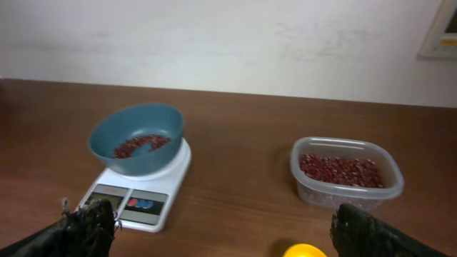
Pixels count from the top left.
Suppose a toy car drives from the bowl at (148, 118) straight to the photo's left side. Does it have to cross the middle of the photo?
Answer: No
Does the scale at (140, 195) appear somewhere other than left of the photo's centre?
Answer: No
